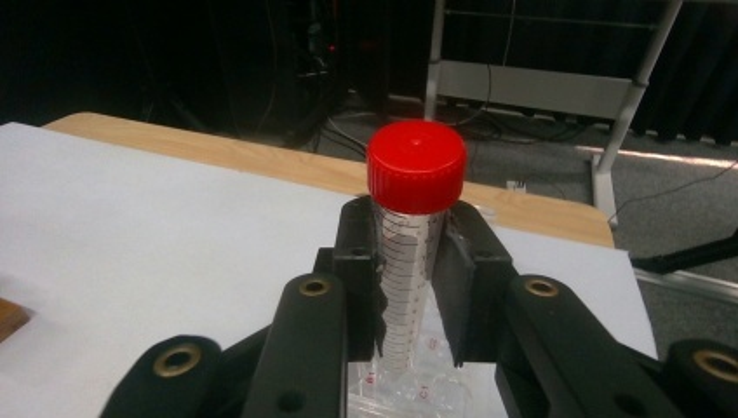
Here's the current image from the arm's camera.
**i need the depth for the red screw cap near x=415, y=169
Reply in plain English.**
The z-distance from the camera to the red screw cap near x=415, y=169 is 0.069 metres.

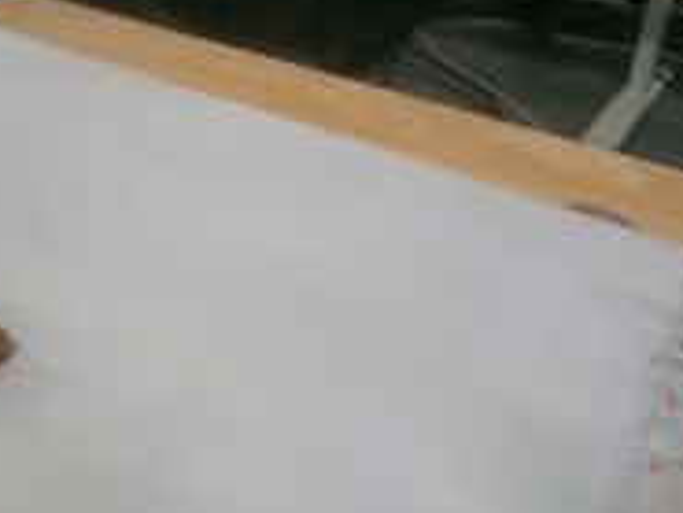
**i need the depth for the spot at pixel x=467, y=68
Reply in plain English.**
The z-distance from the camera to the spot at pixel x=467, y=68 is 1.890 metres.

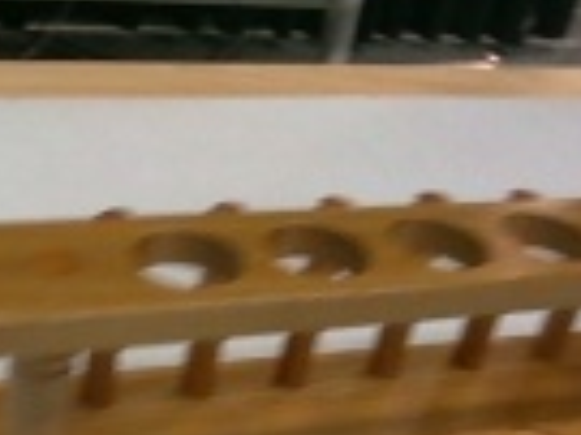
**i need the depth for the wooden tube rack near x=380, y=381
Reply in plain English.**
The z-distance from the camera to the wooden tube rack near x=380, y=381 is 0.287 metres.

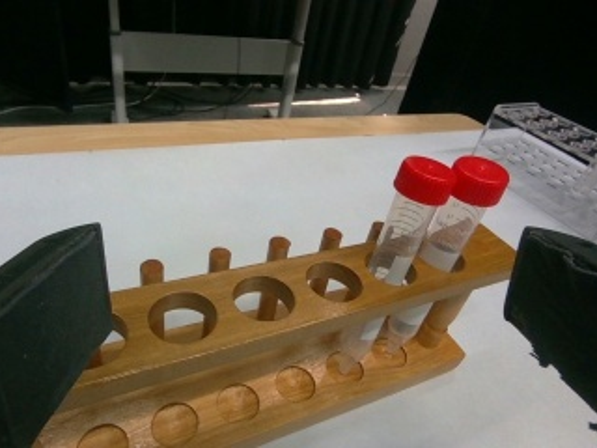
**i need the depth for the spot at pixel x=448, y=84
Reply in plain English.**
The z-distance from the camera to the spot at pixel x=448, y=84 is 1.400 metres.

